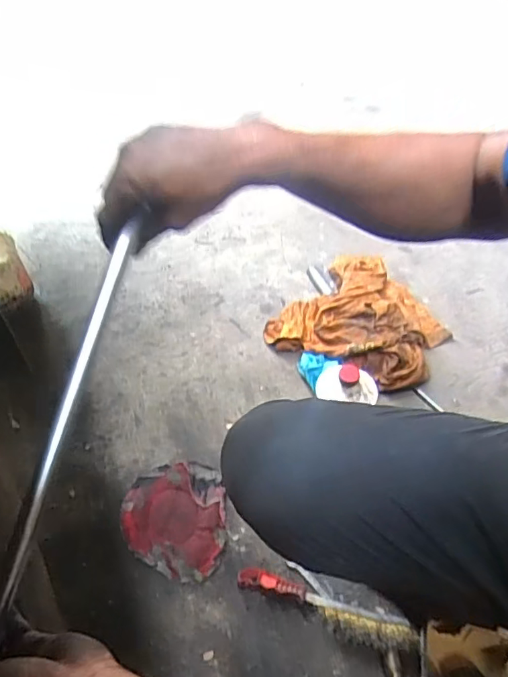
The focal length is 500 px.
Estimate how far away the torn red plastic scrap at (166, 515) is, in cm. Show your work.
Opposite edges: (179, 462), (179, 582)
Actual size ≈ 18.9 cm
Apparent size = 582 - 462 = 120 px
Depth = focal length × actual size / apparent size = 500 × 18.9 / 120 = 78.8 cm
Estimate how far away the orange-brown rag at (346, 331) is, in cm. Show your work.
Opposite edges: (328, 269), (428, 377)
Actual size ≈ 31.0 cm
Apparent size = √((428 - 328)² + (377 - 269)²) = 147 px
Depth = focal length × actual size / apparent size = 500 × 31.0 / 147 = 105.4 cm
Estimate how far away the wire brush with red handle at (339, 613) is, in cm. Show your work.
Opposite edges: (238, 580), (418, 644)
Actual size ≈ 26.3 cm
Apparent size = √((418 - 238)² + (644 - 580)²) = 191 px
Depth = focal length × actual size / apparent size = 500 × 26.3 / 191 = 68.8 cm
